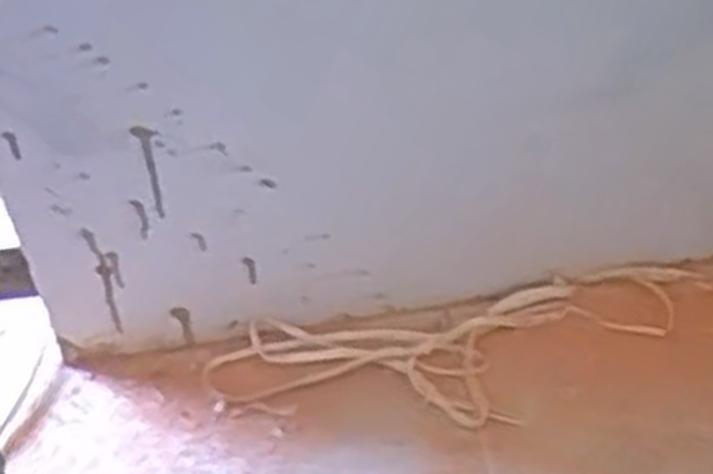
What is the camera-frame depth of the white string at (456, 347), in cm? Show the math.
Edges: (214, 357), (705, 283)
True span across the view ≈ 30.3 cm
Apparent span = √((705 - 214)² + (357 - 283)²) = 497 px
Focal length ≈ 1100 px
Distance = focal length · true span / apparent span = 1100 · 30.3 / 497 = 67.1 cm
